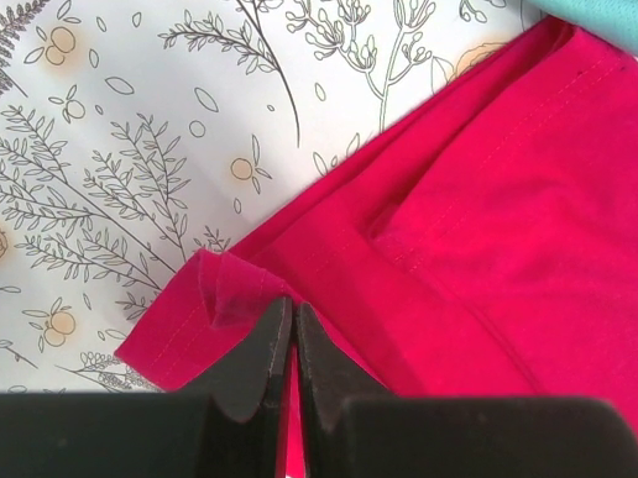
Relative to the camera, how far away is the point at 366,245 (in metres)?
0.202

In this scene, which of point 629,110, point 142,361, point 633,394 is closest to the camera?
point 142,361

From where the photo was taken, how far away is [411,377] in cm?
21.6

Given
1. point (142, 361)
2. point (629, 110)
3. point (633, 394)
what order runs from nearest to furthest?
point (142, 361) → point (629, 110) → point (633, 394)

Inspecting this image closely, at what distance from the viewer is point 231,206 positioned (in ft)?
0.628

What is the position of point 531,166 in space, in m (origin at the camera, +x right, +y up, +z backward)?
(0.086, 0.029, -0.201)

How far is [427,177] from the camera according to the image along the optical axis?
19.1 centimetres

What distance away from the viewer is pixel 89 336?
196 millimetres

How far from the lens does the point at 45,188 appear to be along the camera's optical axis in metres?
0.181

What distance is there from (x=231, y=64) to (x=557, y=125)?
0.425 feet

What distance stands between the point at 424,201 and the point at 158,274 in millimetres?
110

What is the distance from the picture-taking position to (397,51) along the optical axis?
0.186m

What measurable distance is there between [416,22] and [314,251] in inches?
3.75

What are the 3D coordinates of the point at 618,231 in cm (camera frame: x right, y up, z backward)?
(12.7, 0.3, -21.0)

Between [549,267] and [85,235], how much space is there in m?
0.193

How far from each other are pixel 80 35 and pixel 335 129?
9.9 cm

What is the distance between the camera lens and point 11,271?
0.610 feet

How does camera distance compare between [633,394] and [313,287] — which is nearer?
[313,287]

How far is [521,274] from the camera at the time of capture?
209 mm

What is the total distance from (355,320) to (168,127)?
0.109m

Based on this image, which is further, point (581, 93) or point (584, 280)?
point (584, 280)

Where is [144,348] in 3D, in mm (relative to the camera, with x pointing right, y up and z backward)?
(-65, -41, -176)

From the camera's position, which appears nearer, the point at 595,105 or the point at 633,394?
the point at 595,105
